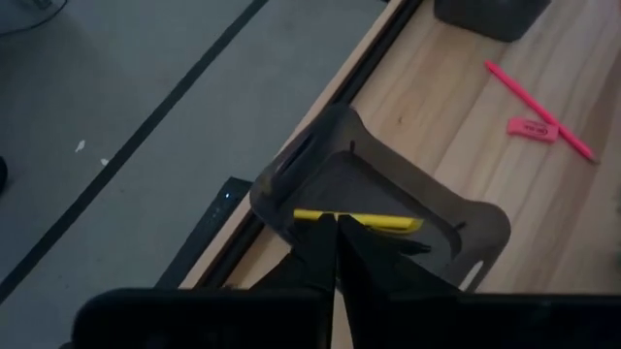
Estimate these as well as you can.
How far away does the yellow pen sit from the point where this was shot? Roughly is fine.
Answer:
325 millimetres.
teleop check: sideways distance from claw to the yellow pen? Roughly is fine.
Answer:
75 millimetres to the right.
